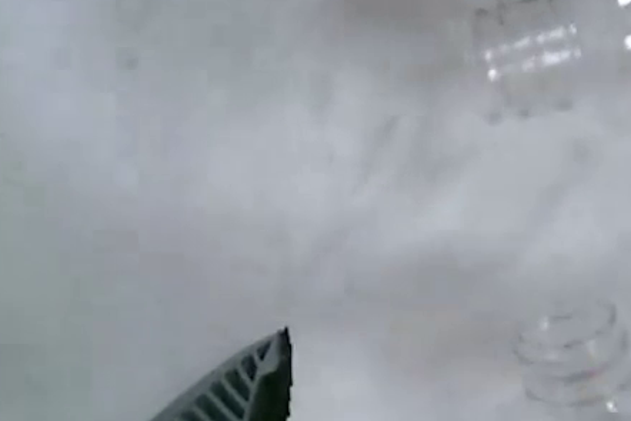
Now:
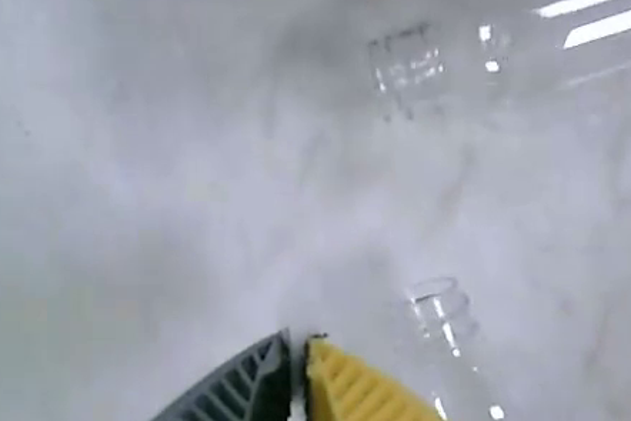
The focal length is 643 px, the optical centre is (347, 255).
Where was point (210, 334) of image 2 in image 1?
hidden
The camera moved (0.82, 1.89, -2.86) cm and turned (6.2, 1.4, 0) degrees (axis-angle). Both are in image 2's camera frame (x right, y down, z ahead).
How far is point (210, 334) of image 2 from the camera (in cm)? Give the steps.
Match in image 1: hidden, so can't triangulate
Depth ≈ 16.4 cm
